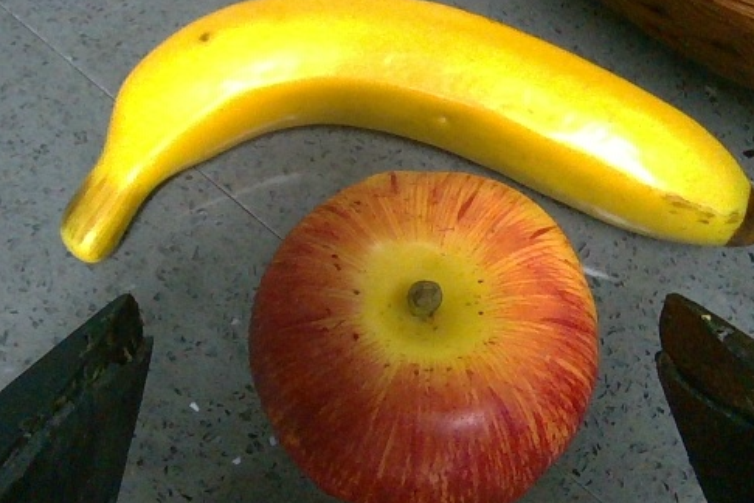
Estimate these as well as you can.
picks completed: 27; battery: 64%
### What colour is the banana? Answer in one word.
Yellow

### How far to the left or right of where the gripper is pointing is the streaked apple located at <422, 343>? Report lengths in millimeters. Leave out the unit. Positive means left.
-6

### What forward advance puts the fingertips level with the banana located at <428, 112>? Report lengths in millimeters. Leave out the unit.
84

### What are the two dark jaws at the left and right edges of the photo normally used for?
They are used for gripping and picking up objects.

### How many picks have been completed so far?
27 picks

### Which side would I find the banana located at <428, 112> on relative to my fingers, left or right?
right

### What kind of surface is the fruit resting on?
A grey speckled floor

